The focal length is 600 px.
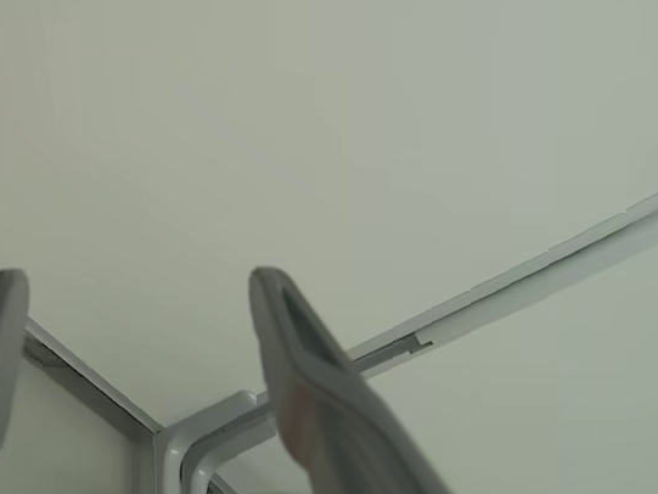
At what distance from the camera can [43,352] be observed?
33.68 inches

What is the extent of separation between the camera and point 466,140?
2.501 ft

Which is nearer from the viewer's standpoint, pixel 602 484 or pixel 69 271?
pixel 69 271

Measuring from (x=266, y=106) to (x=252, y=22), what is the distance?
9.5 cm

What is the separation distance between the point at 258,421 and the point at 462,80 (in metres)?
0.59

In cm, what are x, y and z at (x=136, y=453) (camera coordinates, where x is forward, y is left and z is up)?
(97.3, 31.9, -35.5)

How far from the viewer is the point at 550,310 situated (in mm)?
950

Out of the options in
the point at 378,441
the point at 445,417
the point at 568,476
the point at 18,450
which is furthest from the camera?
the point at 568,476

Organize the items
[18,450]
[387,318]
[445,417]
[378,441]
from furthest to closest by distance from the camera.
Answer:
[445,417], [387,318], [18,450], [378,441]

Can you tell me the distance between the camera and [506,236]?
861 millimetres

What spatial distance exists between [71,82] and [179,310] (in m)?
0.35

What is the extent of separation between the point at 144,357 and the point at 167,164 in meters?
0.32

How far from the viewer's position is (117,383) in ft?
2.86

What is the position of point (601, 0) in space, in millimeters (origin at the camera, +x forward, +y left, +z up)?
(698, -273, 254)

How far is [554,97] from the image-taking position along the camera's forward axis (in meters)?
0.75

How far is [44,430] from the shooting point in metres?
0.79

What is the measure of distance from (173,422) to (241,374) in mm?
156

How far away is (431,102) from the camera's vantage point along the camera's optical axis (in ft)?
2.37

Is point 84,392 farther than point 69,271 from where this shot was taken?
Yes

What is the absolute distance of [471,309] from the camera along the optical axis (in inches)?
36.44

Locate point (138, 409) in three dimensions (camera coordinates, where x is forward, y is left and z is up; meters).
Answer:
(0.913, 0.297, -0.262)

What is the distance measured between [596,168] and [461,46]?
0.25 meters
